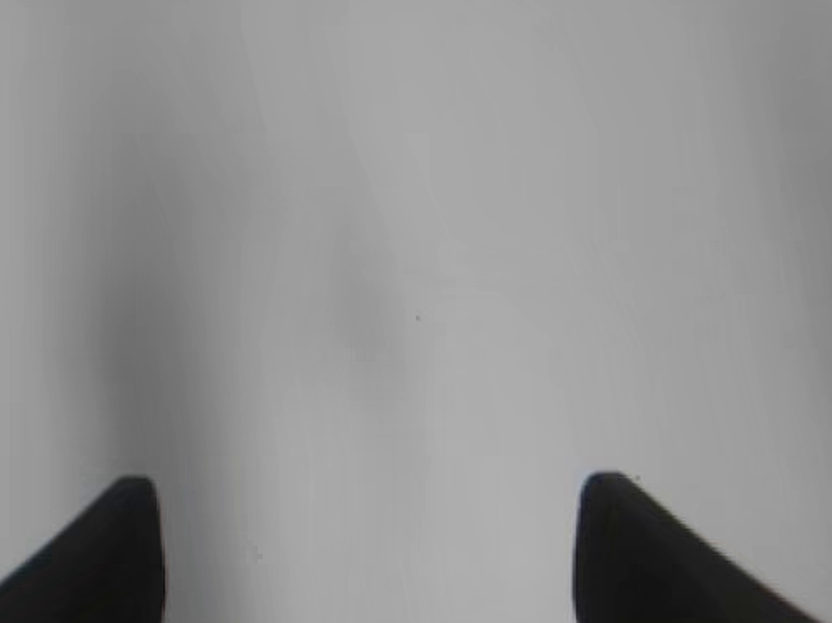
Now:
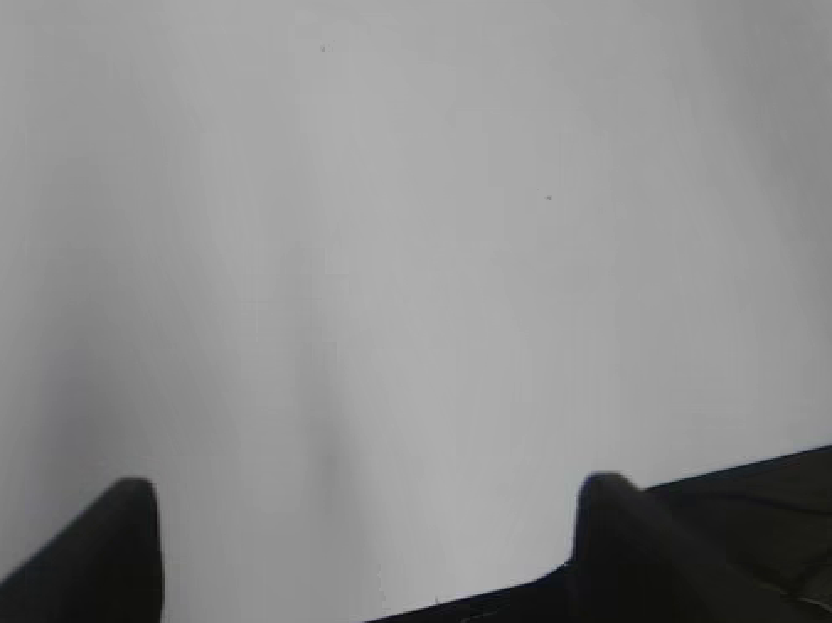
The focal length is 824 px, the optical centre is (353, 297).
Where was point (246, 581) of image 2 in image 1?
out of view
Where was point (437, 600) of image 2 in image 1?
out of view
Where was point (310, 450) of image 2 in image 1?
out of view
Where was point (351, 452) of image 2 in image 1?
out of view
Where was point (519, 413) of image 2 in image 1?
out of view
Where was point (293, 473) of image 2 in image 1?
out of view
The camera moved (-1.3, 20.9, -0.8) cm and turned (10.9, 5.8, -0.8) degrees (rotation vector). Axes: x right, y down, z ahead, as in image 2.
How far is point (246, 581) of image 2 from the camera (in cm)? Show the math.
In image 1: out of view, so can't triangulate
Estimated depth ~ 32.0 cm
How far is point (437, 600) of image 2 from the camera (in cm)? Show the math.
In image 1: out of view, so can't triangulate
Estimated depth ~ 31.7 cm
